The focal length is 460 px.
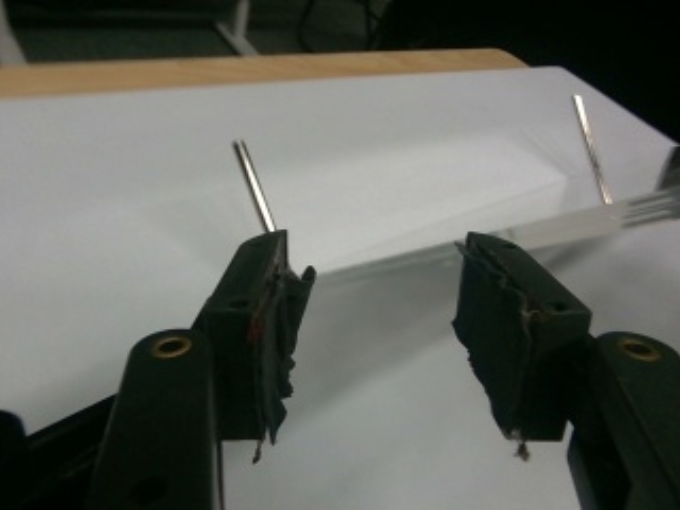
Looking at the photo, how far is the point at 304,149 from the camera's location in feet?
0.993

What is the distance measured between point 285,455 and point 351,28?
2.416 m

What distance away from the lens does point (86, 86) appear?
0.303 metres

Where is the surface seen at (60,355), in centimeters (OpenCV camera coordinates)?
(-10.2, 3.7, 16.6)

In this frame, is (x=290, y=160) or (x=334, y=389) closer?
(x=334, y=389)

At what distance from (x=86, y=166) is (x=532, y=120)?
15.69 inches

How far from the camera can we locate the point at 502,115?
438 mm

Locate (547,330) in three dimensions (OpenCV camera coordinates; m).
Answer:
(0.028, 0.010, 0.063)

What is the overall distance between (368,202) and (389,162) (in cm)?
5.4

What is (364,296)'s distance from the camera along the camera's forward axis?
229mm

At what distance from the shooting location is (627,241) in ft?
1.139

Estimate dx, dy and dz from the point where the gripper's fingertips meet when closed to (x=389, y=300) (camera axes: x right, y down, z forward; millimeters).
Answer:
(17, 21, 121)

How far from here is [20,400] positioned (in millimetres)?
151

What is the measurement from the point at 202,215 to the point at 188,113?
93 millimetres

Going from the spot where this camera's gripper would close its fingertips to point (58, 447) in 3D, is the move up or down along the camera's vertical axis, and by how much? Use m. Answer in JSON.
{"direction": "down", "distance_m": 0.024}

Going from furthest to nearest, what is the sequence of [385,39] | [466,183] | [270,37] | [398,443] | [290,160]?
[270,37]
[385,39]
[466,183]
[290,160]
[398,443]

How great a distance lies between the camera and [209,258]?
8.56 inches

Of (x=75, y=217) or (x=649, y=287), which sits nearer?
(x=75, y=217)

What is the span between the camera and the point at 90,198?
0.220 metres

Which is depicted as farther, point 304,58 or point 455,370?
point 304,58

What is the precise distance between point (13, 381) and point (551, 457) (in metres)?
0.212

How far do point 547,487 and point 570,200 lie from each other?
242mm

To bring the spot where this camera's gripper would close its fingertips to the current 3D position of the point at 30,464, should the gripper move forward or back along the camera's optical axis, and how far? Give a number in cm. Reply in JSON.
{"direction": "back", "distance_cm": 5.6}

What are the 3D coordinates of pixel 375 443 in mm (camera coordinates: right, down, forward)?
(14, 73, 179)

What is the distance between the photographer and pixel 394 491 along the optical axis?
6.64 inches

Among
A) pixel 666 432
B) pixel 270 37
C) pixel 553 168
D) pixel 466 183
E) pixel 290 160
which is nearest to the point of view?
pixel 666 432

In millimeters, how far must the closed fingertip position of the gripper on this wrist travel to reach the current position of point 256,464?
94
